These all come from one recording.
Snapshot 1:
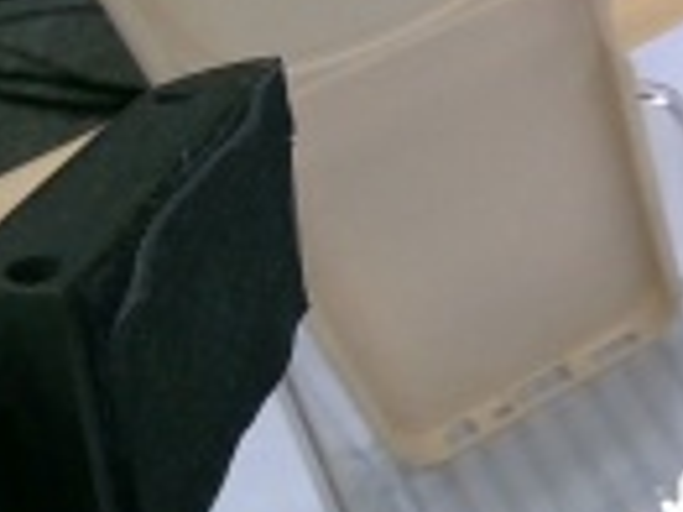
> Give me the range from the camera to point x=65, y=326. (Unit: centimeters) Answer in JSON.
{"value_cm": 7.5}
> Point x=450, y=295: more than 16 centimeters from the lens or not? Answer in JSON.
{"value": true}
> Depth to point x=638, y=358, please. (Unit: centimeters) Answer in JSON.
{"value_cm": 27.9}
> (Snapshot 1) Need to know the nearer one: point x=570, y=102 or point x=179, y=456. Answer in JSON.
{"value": "point x=179, y=456"}
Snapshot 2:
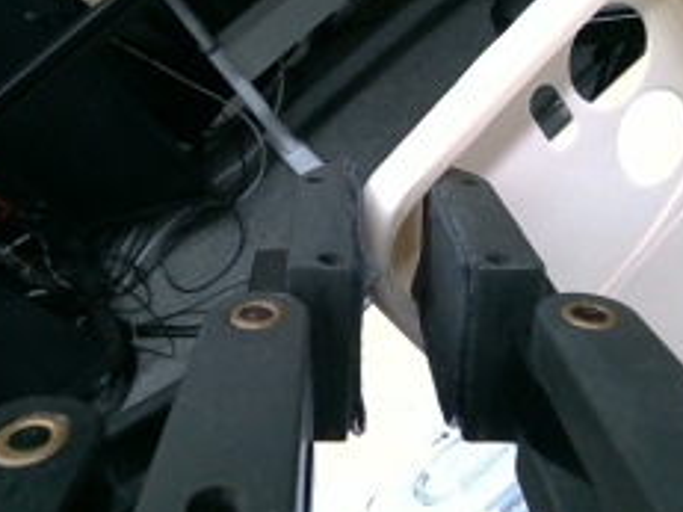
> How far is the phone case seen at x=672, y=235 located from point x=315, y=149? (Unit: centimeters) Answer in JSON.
{"value_cm": 155.1}
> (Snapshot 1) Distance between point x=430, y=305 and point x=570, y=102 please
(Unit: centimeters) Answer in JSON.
{"value_cm": 5.8}
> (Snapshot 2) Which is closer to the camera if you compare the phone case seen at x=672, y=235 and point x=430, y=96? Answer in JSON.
{"value": "phone case seen at x=672, y=235"}
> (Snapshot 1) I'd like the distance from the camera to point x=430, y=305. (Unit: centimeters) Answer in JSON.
{"value_cm": 25.4}
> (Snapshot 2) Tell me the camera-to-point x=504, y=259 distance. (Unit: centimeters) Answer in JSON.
{"value_cm": 8.3}
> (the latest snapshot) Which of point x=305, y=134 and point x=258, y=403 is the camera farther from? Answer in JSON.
{"value": "point x=305, y=134"}
